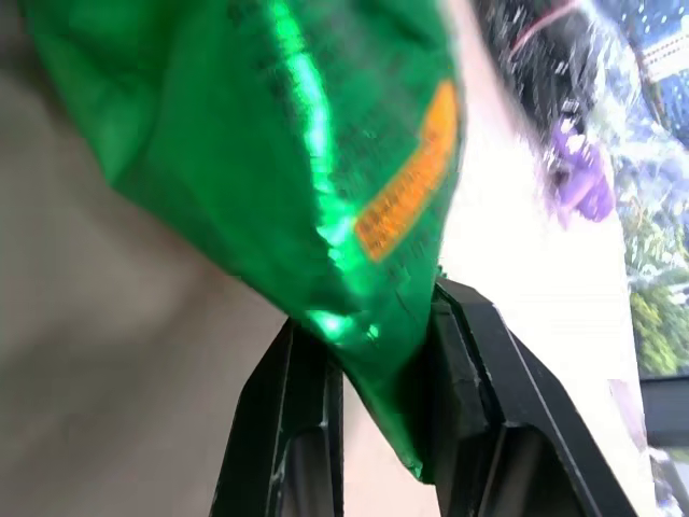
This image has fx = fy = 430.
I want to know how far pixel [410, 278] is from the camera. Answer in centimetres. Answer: 6.4
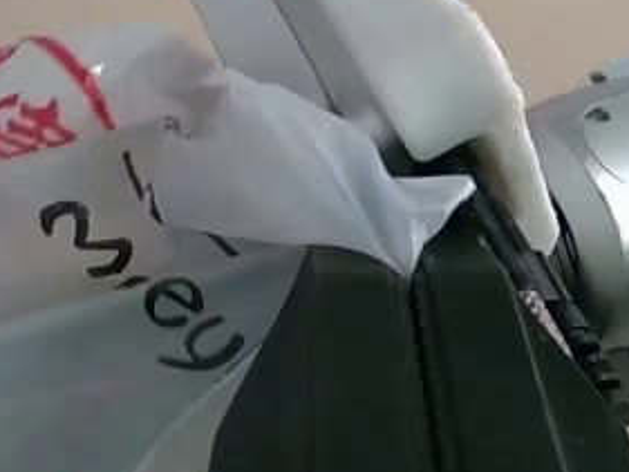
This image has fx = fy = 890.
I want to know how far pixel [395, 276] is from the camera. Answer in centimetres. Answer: 7.9
